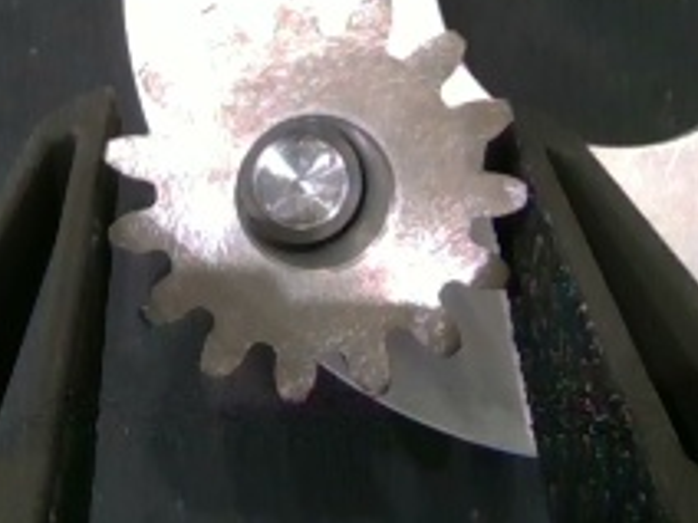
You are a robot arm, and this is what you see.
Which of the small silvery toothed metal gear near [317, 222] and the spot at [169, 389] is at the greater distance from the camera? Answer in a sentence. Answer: Measured from the camera, the farther of the small silvery toothed metal gear near [317, 222] and the spot at [169, 389] is the spot at [169, 389].
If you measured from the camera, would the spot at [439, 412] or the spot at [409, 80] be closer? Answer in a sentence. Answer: In this photo, of the spot at [439, 412] and the spot at [409, 80], the one closer to the camera is the spot at [409, 80].
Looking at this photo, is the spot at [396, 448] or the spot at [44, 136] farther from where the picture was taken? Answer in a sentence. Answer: Of the spot at [396, 448] and the spot at [44, 136], the camera is farther from the spot at [396, 448].
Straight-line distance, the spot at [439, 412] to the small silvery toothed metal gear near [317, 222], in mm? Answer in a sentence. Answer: The direct distance between the spot at [439, 412] and the small silvery toothed metal gear near [317, 222] works out to 54 millimeters.
